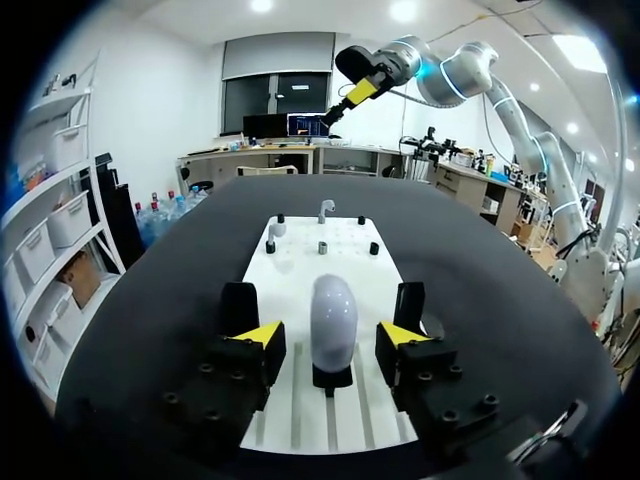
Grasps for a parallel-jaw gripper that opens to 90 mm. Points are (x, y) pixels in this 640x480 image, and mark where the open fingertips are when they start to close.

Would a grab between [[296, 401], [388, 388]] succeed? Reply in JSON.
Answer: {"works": false, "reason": "misses"}

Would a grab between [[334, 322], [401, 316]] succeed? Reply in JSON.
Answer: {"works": false, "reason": "finger_hits_object"}

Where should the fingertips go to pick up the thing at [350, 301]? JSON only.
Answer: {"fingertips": [[292, 340], [370, 339]]}

